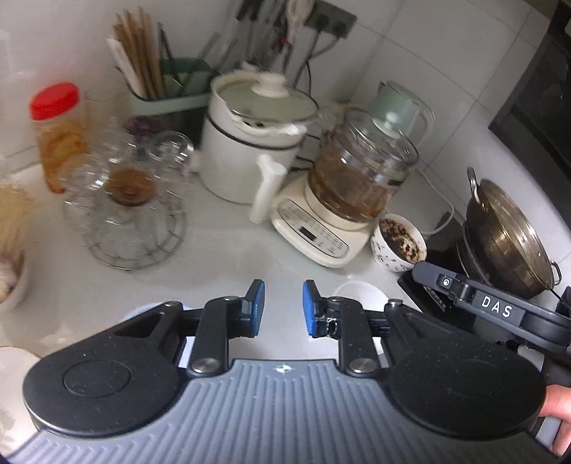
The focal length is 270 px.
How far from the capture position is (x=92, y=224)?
0.875 ft

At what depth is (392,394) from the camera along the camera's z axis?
0.155ft

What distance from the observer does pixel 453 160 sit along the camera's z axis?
0.786 meters

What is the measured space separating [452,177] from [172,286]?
3.018ft

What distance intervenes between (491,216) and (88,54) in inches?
32.77

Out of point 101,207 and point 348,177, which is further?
point 348,177

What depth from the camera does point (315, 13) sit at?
52.9 centimetres

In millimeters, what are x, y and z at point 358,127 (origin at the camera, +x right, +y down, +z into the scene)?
(111, -146, 380)

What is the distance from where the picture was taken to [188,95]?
41.0cm

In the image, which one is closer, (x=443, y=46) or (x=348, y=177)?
(x=348, y=177)

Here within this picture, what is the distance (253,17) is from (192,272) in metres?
0.482

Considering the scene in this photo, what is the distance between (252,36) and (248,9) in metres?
0.073

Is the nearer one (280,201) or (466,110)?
(280,201)

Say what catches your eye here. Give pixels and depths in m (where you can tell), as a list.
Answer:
- pale tabletop [221, 257]: 0.400 m
- small white bowl [360, 293]

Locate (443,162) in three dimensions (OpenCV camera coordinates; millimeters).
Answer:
(561, -217, 820)

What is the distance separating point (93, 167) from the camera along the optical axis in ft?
0.823

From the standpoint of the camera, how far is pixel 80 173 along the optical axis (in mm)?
240

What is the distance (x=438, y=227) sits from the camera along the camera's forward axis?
0.686 metres
